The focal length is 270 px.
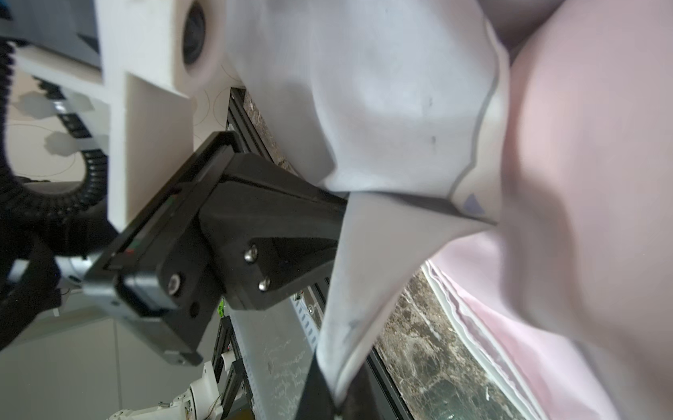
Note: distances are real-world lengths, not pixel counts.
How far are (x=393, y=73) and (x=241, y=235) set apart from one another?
3.23 inches

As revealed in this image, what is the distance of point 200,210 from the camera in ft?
0.341

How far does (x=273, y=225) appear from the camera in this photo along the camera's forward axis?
0.110 meters

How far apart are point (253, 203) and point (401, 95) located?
0.225 ft

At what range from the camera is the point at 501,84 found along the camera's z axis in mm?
82

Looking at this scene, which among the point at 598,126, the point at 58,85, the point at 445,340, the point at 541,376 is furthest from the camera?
the point at 445,340

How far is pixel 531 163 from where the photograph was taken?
8.7 cm

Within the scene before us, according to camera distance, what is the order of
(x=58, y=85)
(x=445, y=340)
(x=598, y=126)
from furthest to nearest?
1. (x=445, y=340)
2. (x=58, y=85)
3. (x=598, y=126)

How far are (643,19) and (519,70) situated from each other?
2.9cm

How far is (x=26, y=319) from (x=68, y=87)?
98 mm

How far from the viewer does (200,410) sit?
0.819 m

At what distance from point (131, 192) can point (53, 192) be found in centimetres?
6.9

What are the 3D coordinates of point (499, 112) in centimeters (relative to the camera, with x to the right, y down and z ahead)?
(5.1, -2.9, 8.4)

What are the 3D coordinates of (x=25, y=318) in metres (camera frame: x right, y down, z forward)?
(-0.131, 0.042, 0.114)

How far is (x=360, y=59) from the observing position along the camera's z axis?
9.5 centimetres

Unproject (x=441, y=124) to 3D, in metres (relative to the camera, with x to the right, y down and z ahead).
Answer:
(0.036, -0.028, 0.093)

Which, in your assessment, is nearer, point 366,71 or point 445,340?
point 366,71

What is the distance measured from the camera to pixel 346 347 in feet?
0.237

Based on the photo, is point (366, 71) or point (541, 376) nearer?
point (366, 71)

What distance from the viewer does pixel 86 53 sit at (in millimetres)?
77

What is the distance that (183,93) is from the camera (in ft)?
0.260

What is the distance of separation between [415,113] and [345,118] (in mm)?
27

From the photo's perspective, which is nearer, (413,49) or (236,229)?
(413,49)
